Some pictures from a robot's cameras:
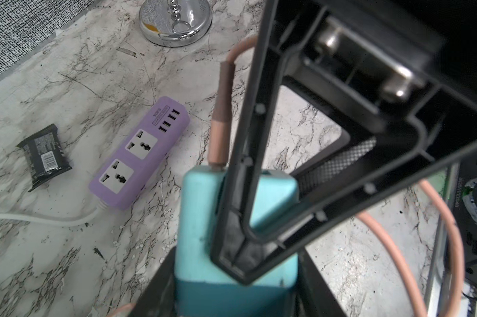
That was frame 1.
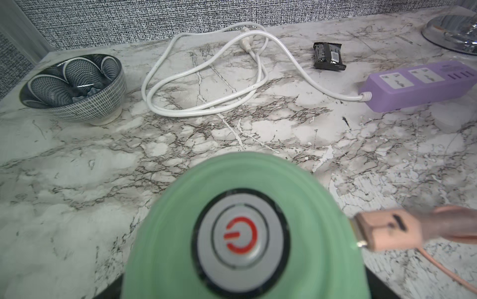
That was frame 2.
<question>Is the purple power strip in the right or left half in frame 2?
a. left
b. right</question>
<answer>b.</answer>
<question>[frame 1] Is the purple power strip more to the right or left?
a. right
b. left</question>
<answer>b.</answer>
